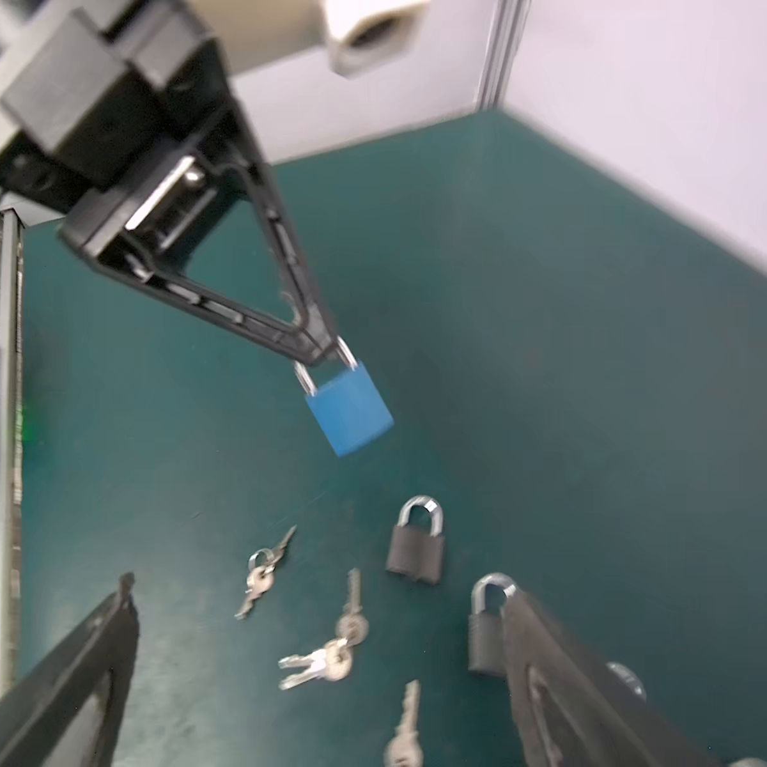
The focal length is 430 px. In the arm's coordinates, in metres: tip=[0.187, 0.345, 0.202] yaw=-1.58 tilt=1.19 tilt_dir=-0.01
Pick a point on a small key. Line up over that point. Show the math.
Small key: at (329, 664)
Spot straight below the gripper: (319, 710)
Error right in the image ≈ 0.006 m
Error up in the image ≈ 0.020 m
Image right, in the arm's axes = (cos(yaw), sin(yaw)) = (cos(-1.58), sin(-1.58)) = (-0.009, -1.000)
Image up, in the arm's axes = (-sin(yaw), cos(yaw)) = (1.000, -0.009)
Move = error right × image right + error up × image up = 0.006 × (-0.009, -1.000) + 0.020 × (1.000, -0.009) = (0.020, -0.006) m
Target = tip + move = (0.187, 0.345) + (0.020, -0.006) = (0.207, 0.339) m
Length of the move = √(0.020² + (-0.006)²) = 0.021 m
Lined up before the move (within 0.02 m)? 0.021 ≥ 0.02, so no
